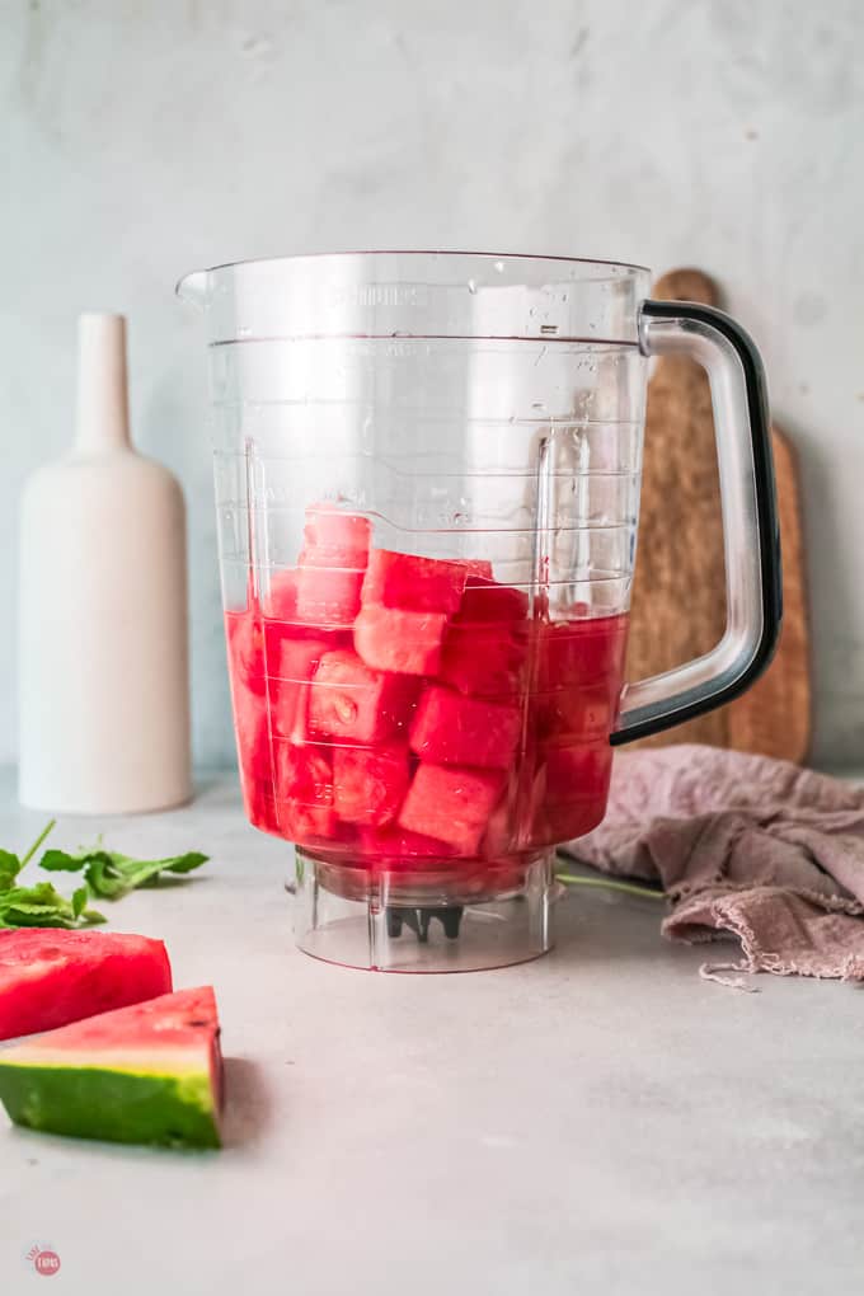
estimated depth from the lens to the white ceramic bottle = 106 centimetres
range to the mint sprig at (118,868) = 93 centimetres
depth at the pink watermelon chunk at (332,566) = 79 centimetres
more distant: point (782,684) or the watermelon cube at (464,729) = Point (782,684)
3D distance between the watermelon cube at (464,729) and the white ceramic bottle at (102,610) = 32 centimetres
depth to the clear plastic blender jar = 79 centimetres
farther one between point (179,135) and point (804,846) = Point (179,135)
